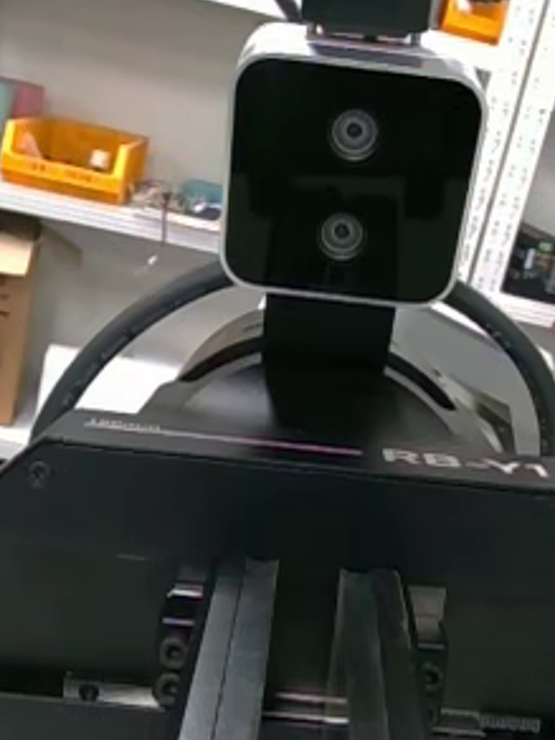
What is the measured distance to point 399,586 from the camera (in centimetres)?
15.8

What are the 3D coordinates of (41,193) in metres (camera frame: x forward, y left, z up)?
(2.500, 0.573, 0.428)

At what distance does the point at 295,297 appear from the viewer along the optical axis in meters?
0.211

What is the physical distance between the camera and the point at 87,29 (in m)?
2.891

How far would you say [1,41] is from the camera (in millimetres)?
2904

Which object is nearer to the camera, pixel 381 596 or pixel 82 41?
pixel 381 596

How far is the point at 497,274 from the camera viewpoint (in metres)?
2.616

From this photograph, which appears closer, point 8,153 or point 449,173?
point 449,173

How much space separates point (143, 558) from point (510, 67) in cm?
252.1

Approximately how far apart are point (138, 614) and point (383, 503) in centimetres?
4.6

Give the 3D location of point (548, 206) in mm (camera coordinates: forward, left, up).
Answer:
(3017, -827, 496)

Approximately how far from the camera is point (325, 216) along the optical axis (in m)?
0.176

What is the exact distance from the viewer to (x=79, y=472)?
0.165 meters

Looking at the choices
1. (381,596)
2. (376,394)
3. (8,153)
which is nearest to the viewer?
(381,596)

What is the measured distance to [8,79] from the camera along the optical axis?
115.11 inches

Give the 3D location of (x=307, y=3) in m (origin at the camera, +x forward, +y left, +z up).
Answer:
(0.171, -0.005, 0.062)

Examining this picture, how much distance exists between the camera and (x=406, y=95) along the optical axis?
0.165 metres

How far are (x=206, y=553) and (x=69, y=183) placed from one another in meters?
2.437

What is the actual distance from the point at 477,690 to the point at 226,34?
290.1 centimetres

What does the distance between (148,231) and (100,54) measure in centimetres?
70.1

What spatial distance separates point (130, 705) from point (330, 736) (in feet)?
0.156

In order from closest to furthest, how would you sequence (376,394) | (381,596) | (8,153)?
(381,596), (376,394), (8,153)

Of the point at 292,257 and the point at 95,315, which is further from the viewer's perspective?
the point at 95,315
